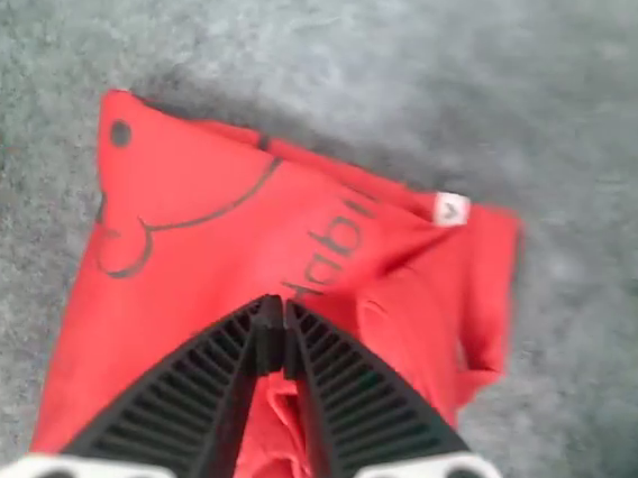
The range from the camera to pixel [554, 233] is 19.6 centimetres.
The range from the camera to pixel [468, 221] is 17.6 centimetres.
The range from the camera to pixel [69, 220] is 19.8 centimetres.
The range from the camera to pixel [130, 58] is 18.4 centimetres.
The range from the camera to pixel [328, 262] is 17.1 centimetres.
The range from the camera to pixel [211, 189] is 16.6 centimetres.
